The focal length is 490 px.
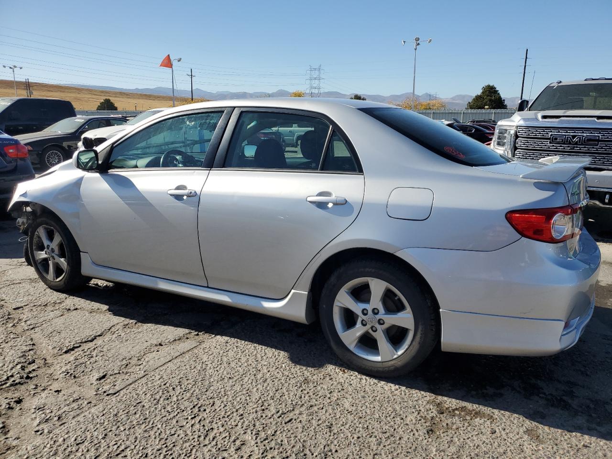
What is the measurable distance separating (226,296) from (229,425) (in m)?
1.03

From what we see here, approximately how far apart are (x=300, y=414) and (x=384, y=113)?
6.32 feet

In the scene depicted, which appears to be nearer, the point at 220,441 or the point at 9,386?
the point at 220,441

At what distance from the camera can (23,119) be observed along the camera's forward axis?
1359cm

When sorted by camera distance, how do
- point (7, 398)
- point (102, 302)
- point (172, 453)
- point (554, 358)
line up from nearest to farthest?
point (172, 453) < point (7, 398) < point (554, 358) < point (102, 302)

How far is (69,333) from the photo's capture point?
346 cm

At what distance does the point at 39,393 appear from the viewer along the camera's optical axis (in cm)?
273

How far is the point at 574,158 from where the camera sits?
11.0ft

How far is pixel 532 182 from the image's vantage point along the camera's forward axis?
252 cm

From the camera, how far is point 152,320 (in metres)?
3.73

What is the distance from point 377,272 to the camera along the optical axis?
2.72 metres

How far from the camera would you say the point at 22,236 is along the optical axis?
21.1 feet

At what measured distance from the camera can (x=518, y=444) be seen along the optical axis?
231cm

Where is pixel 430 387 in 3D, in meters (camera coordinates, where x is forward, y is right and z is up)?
(2.81, 0.71, -0.91)

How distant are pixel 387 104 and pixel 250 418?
2357mm

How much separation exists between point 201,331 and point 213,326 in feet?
0.37

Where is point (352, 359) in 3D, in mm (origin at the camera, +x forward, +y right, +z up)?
(2914, 274, -774)

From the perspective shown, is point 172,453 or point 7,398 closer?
point 172,453

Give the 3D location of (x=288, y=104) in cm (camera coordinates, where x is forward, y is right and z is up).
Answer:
(326, -12, 83)

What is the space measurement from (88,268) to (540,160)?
11.7 ft

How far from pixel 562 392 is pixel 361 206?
5.08 ft

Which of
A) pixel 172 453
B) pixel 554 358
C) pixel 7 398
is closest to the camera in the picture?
pixel 172 453
